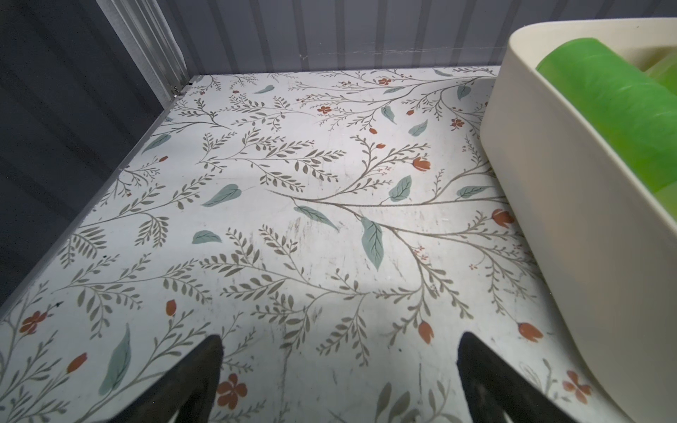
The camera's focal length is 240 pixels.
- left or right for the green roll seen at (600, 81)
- Looks like right.
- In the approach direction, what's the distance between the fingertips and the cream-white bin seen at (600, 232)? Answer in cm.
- Close to 2.5 cm.
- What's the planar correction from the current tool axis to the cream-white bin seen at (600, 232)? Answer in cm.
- Go 11.4 cm right and 3.4 cm up.
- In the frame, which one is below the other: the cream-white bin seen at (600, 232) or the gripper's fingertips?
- The gripper's fingertips appear below the cream-white bin seen at (600, 232) in the frame.
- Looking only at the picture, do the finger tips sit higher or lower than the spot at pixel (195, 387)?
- The finger tips are higher in the picture.
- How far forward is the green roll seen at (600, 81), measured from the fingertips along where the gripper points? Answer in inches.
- Around 3.5 in forward.
